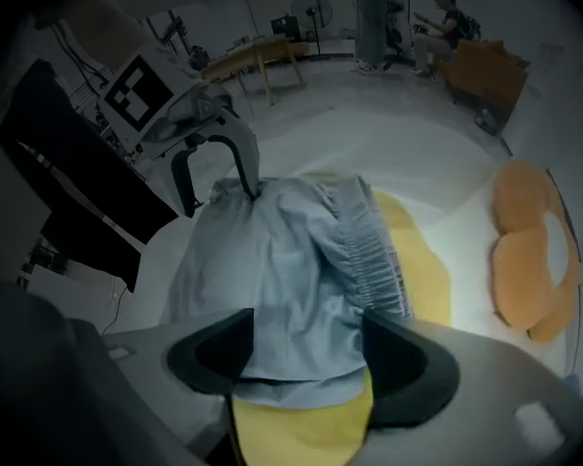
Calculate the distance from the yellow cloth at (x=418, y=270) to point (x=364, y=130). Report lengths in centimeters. approx. 23.9 cm
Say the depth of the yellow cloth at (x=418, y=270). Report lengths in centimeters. approx. 12.9 cm
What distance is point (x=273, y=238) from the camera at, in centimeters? approx. 13.0 cm
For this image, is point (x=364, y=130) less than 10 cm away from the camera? no
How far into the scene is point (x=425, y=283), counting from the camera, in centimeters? approx. 12.1 cm
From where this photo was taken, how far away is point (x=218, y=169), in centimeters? approx. 72.5 cm
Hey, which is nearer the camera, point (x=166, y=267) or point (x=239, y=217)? point (x=239, y=217)
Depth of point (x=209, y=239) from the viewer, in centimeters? approx. 15.7 cm
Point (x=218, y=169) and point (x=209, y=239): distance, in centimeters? approx. 71.5 cm
